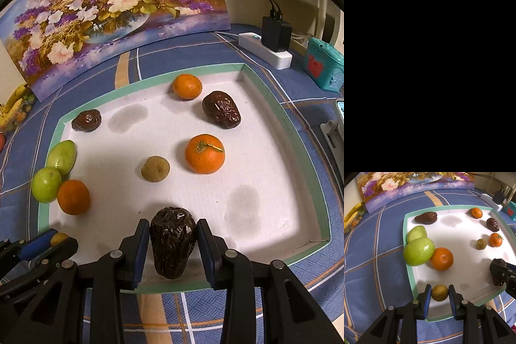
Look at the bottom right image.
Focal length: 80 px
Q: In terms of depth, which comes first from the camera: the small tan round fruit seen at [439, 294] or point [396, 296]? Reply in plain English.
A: The small tan round fruit seen at [439, 294] is closer.
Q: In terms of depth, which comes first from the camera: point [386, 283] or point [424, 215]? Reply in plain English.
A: Point [386, 283] is closer.
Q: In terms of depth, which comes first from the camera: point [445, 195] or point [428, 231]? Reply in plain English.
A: Point [428, 231] is closer.
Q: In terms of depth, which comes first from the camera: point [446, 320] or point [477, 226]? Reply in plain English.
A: Point [446, 320] is closer.
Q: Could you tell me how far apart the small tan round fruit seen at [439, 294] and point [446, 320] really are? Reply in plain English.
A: Somewhere around 0.061 m.
